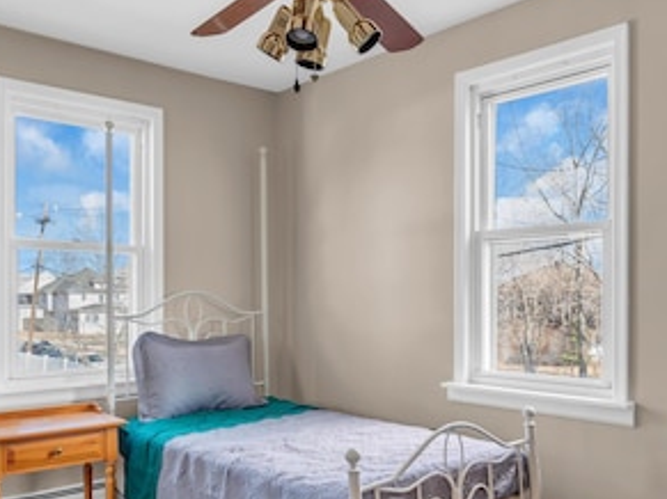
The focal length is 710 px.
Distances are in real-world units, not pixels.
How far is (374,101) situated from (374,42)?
74.7 inches

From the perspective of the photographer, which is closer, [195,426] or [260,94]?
[195,426]

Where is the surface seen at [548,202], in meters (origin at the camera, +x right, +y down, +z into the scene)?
(0.98, -0.21, 3.19)

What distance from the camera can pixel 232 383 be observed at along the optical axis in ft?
12.5

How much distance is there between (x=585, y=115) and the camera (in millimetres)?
3076

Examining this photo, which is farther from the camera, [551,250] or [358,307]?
[358,307]

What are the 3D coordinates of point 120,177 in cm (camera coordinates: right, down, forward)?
(-117, -39, 405)

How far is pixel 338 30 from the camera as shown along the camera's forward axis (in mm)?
3568

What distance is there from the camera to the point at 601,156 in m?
3.00

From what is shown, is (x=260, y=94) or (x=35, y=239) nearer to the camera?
(x=35, y=239)

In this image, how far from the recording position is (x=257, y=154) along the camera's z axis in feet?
14.8

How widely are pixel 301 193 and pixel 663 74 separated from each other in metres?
2.26

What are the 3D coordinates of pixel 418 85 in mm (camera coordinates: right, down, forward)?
(443, -829, 3698)

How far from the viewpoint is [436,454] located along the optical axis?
2635mm

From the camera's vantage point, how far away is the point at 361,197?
401 cm

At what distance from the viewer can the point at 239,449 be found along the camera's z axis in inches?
113

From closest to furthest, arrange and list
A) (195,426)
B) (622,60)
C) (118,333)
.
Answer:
(622,60) < (195,426) < (118,333)

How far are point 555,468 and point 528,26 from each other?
6.43ft

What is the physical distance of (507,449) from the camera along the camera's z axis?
2.69 m

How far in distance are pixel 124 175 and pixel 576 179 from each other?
7.97ft

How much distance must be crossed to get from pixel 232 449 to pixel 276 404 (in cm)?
108

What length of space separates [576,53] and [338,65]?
4.95 ft

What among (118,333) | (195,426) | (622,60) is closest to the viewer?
(622,60)
